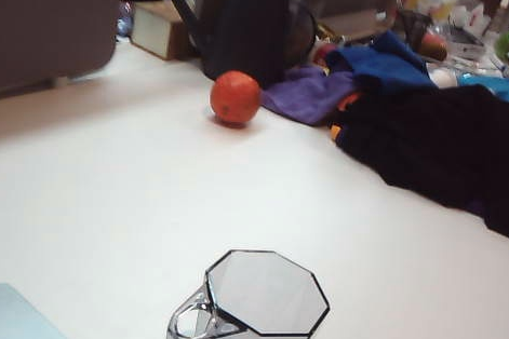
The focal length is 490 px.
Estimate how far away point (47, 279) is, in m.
0.427
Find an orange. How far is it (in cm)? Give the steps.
Location: (236, 97)
Endpoints: (221, 124), (246, 75)
Size in pixels = √((246 − 221)² + (124 − 75)²) = 55 px
True size ≈ 8.3 cm
Distance from the camera = focal length × true size ÷ size in pixels = 490 × 8.3 ÷ 55 = 73.9 cm
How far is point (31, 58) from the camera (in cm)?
67.6
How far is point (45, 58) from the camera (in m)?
0.692
